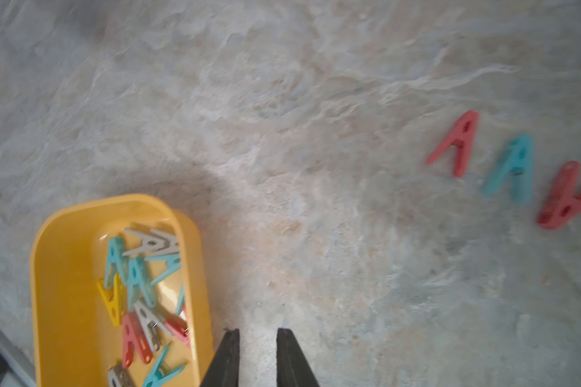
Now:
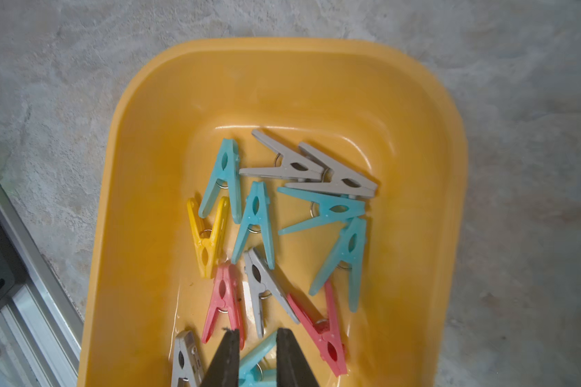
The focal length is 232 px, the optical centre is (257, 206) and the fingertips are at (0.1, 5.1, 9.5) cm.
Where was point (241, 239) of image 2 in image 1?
[131, 295]
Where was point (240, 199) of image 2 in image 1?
[126, 270]
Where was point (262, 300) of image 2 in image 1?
[153, 327]
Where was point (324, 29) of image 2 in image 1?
[153, 158]
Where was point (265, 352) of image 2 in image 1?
[161, 359]
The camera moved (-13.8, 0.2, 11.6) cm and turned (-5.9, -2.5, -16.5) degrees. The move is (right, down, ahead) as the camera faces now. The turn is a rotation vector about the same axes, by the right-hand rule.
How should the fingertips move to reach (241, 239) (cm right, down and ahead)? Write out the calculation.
In image 1: (131, 295)
Lens distortion: small
Without the rotation = (131, 295) rotated by (5.9, 2.5, 16.5) degrees = (131, 232)
Disparity in x = 131 − 241 = -110 px
Pixels from centre = 131 − 257 = -126 px
Depth = (focal length × move right − pixels from centre × move ahead) / disparity = (232 × (-13.8) − (-126) × 11.6) / (-110) = (-3201.6 − (-1461.6)) / (-110) = -1740 / (-110) = 15.8 cm
Right of the camera = (x − centre x) × depth / focal length = (241 − 257) × 15.8 / 232 = -1.1 cm
Down from the camera = (y − centre y) × depth / focal length = (239 − 206) × 15.8 / 232 = 2.2 cm
Offset = (right, down, depth) − fingertips = (-1.1, 2.2, 15.8) − (0.1, 5.1, 9.5) = (-1.2, -2.9, 6.3) cm
If I closed now, would that point be between the fingertips? no
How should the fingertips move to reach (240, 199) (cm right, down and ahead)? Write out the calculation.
In image 1: (126, 270)
Lens distortion: small
Without the rotation = (126, 270) rotated by (5.9, 2.5, 16.5) degrees = (132, 207)
Disparity in x = 132 − 240 = -108 px
Pixels from centre = 132 − 257 = -125 px
Depth = (focal length × move right − pixels from centre × move ahead) / disparity = (232 × (-13.8) − (-125) × 11.6) / (-108) = (-3201.6 − (-1450)) / (-108) = -1751.6 / (-108) = 16.2 cm
Right of the camera = (x − centre x) × depth / focal length = (240 − 257) × 16.2 / 232 = -1.2 cm
Down from the camera = (y − centre y) × depth / focal length = (199 − 206) × 16.2 / 232 = -0.5 cm
Offset = (right, down, depth) − fingertips = (-1.2, -0.5, 16.2) − (0.1, 5.1, 9.5) = (-1.3, -5.6, 6.7) cm
If I closed now, would that point be between the fingertips? no
